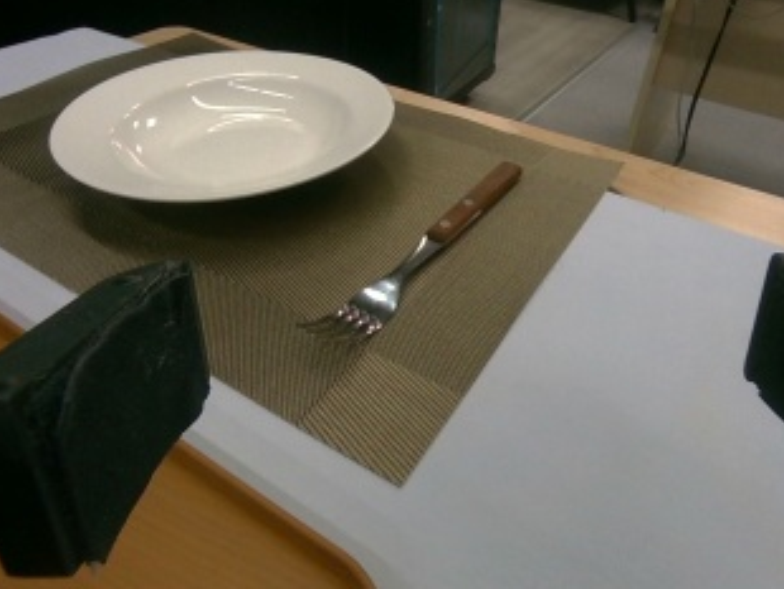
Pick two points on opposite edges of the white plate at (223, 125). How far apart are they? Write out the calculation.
Actual size ≈ 20.7 cm
Edge pixels: (50, 142), (393, 108)
Size in the image = √((393 − 50)² + (142 − 108)²) = 345 px
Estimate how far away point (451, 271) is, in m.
0.305
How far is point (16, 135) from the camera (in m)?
0.397
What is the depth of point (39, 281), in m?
0.286
